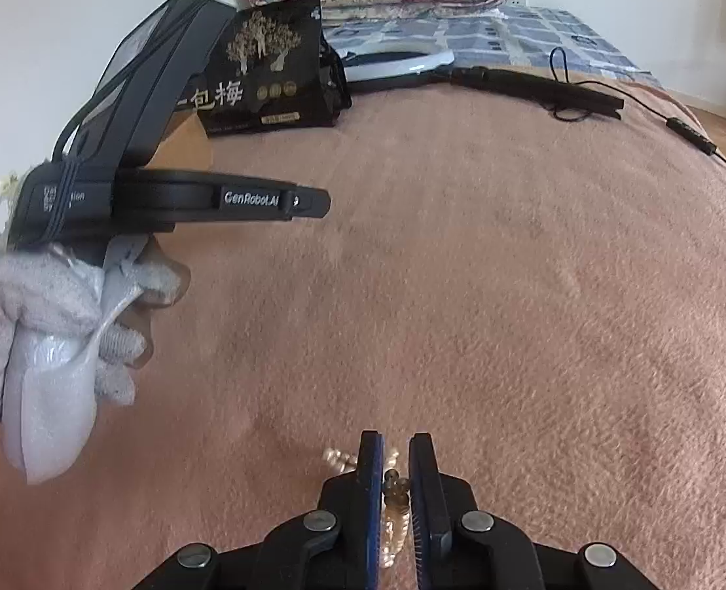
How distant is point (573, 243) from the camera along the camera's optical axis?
0.234m

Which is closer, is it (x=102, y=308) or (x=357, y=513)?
(x=357, y=513)

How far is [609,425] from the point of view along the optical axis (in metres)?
0.155

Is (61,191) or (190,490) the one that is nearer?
(61,191)

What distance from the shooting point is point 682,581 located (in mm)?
96

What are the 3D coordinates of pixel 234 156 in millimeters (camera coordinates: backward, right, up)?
(-400, -138, 150)

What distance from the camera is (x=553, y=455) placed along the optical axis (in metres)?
0.152

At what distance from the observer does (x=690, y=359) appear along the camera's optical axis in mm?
165

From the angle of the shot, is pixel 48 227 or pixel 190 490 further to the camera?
pixel 190 490

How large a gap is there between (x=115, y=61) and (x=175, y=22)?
4.7 centimetres

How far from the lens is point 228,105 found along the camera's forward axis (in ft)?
1.385

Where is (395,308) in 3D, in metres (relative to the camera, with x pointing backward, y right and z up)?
(-0.221, 0.018, -0.007)

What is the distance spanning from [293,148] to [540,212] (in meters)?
0.246

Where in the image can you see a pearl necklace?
[393, 510]

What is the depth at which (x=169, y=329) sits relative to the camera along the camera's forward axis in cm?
24.3

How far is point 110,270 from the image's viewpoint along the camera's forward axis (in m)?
0.154

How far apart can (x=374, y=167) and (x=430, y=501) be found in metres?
0.295

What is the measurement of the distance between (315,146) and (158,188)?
0.277m
